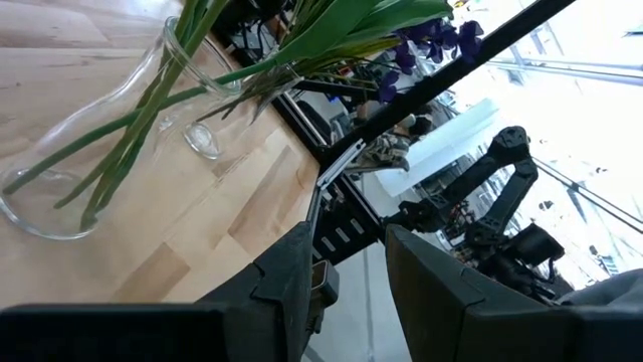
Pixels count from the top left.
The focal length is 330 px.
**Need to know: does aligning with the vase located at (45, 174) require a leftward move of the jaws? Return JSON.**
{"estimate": true}

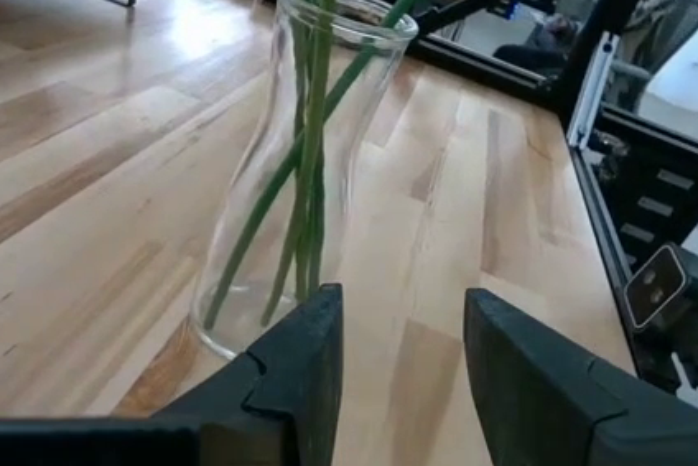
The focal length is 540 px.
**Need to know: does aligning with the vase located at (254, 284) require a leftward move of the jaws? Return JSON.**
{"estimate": true}

